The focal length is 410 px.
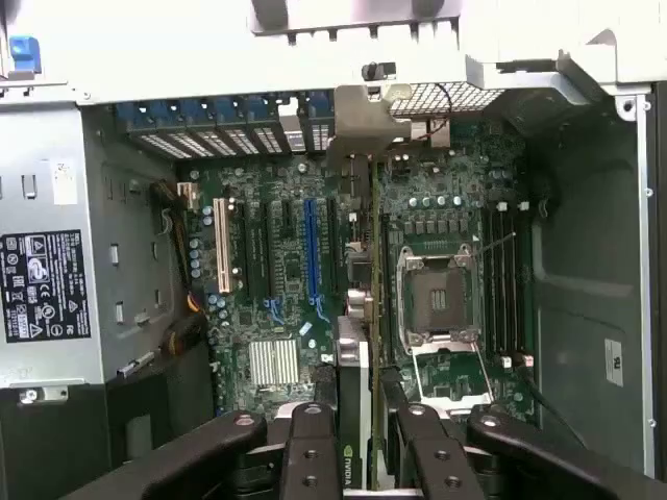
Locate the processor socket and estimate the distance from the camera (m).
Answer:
[439,292], 0.389 m

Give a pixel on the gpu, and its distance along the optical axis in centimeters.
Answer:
[354,365], 13.8 centimeters

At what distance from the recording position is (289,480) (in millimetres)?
74

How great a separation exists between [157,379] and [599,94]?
1.084 feet

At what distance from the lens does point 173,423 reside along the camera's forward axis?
0.284m

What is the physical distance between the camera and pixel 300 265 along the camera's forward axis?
387 millimetres

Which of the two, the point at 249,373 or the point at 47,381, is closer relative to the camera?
the point at 47,381

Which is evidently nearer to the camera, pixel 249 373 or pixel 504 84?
pixel 504 84

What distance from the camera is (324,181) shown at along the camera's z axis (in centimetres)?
38.5

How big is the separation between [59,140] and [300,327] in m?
0.241

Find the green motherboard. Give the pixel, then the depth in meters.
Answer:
(266,314), 0.389 meters

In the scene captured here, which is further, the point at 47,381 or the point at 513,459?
the point at 47,381

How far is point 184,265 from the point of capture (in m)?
0.378

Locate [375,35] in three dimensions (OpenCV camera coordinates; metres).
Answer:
(0.042, -0.215, 0.399)

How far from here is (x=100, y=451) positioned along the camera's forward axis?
243 millimetres

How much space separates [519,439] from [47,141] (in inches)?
10.93

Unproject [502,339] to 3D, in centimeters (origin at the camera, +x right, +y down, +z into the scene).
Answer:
(16.2, 8.0, 38.9)

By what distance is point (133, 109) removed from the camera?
26.3cm

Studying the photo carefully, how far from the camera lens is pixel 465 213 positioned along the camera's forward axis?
38.7 cm

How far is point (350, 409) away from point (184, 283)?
0.284m
